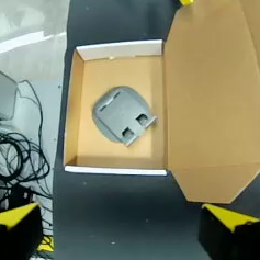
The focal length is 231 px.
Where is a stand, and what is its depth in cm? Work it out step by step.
Location: (124, 114)
Opposite edges: (105, 93), (139, 136)
Apparent span = sqrt((139 - 105)^2 + (136 - 93)^2) = 55 px
True span: about 8.7 cm
Depth = focal length * true span / apparent span = 231 * 8.7 / 55 = 36.5 cm
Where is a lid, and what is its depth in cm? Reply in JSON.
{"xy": [222, 96], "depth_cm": 23.4}
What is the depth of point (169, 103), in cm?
31.6
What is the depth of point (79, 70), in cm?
37.8
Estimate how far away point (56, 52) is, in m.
1.37
